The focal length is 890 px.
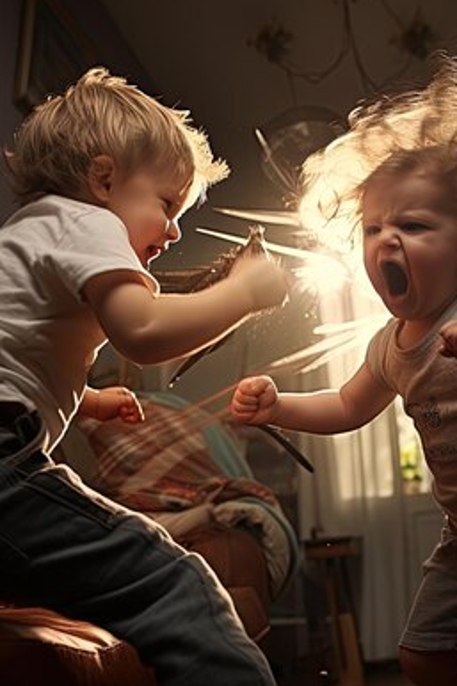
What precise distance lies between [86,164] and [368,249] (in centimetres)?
38

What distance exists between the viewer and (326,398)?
1293mm

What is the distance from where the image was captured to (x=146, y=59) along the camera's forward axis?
12.4 ft

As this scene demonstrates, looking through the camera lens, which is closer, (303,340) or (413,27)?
(303,340)

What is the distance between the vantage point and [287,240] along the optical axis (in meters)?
1.71

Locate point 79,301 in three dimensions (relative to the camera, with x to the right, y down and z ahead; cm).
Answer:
(-15, -4, 93)

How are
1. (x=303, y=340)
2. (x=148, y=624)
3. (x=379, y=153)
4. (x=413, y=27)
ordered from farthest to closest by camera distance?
(x=413, y=27) > (x=303, y=340) > (x=379, y=153) > (x=148, y=624)

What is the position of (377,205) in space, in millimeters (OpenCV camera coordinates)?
(198, -182, 1197)

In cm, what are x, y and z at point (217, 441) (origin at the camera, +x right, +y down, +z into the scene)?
(-3, 30, 269)

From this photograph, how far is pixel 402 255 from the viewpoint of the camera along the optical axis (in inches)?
45.6

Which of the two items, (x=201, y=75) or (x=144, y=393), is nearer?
(x=144, y=393)

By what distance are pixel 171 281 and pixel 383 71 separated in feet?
9.51

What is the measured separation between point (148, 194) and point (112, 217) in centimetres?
13

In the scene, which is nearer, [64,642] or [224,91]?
[64,642]

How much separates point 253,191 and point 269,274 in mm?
2776

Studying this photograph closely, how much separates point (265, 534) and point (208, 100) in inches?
101

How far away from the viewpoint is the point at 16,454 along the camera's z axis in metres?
0.86

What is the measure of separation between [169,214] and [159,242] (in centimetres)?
5

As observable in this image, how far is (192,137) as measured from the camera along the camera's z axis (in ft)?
3.94

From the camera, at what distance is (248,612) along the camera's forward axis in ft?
4.97

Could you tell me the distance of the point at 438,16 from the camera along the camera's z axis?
359cm

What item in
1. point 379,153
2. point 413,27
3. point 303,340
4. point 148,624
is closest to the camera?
point 148,624

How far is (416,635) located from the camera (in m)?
1.15
